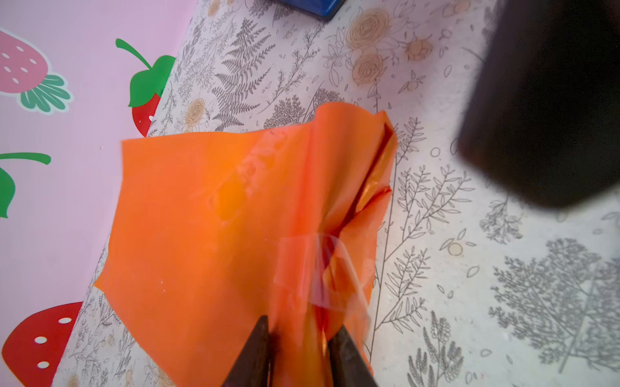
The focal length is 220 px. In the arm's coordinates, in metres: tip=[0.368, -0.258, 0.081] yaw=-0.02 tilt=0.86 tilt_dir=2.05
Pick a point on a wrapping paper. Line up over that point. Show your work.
Wrapping paper: pixel (199, 255)
Spot straight below the gripper: (303, 323)
Gap right in the picture: about -0.062 m
Gap up in the picture: about 0.028 m
Picture right, in the arm's axes = (cos(yaw), sin(yaw)) = (cos(-0.02), sin(-0.02)) = (1.000, -0.020)
Picture up, in the arm's axes = (-sin(yaw), cos(yaw)) = (0.020, 1.000)
Move = gap right * picture right + gap up * picture up = -0.062 * (1.000, -0.020) + 0.028 * (0.020, 1.000) = (-0.061, 0.029) m
New position = tip + move = (0.368, -0.258) + (-0.061, 0.029) = (0.307, -0.229) m
Length of the move = sqrt((-0.061)^2 + 0.029^2) = 0.068 m
Already lined up (within 0.02 m)? 0.068 >= 0.02, so no
